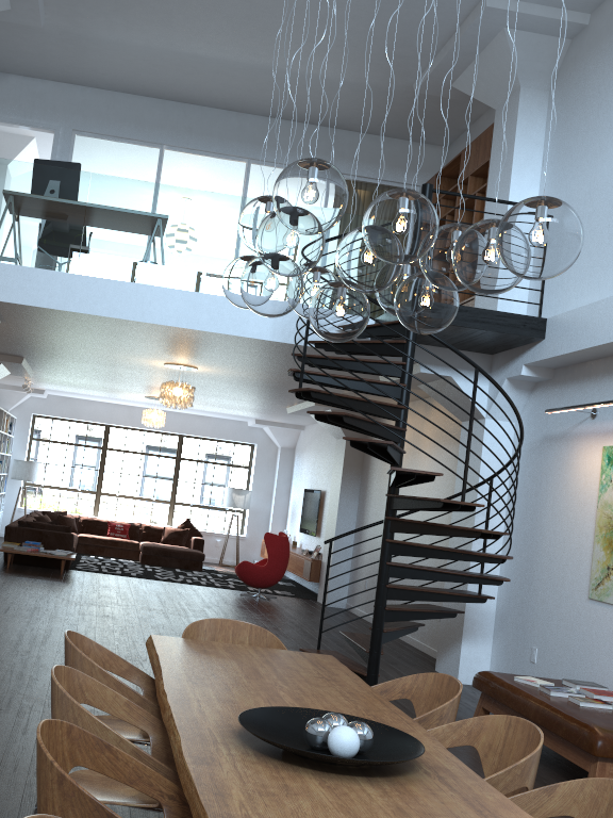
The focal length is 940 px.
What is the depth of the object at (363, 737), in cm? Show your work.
Edge pixels: (355, 719), (368, 750)
True size ≈ 10.7 cm
Size in the image = √((368 − 355)² + (750 − 719)²) = 34 px
Depth = focal length × true size / size in the image = 940 × 10.7 / 34 = 295.8 cm
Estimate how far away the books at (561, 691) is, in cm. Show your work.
Edge pixels: (539, 689), (583, 694)
True size ≈ 30.2 cm
Size in the image = √((583 − 539)² + (694 − 689)²) = 44 px
Depth = focal length × true size / size in the image = 940 × 30.2 / 44 = 645.2 cm
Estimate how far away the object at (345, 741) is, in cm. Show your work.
Edge pixels: (344, 725), (344, 758)
True size ≈ 10.3 cm
Size in the image = 758 − 725 = 33 px
Depth = focal length × true size / size in the image = 940 × 10.3 / 33 = 293.4 cm
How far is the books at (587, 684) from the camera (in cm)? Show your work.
Edge pixels: (562, 682), (606, 686)
True size ≈ 32.3 cm
Size in the image = √((606 − 562)² + (686 − 682)²) = 44 px
Depth = focal length × true size / size in the image = 940 × 32.3 / 44 = 690.0 cm
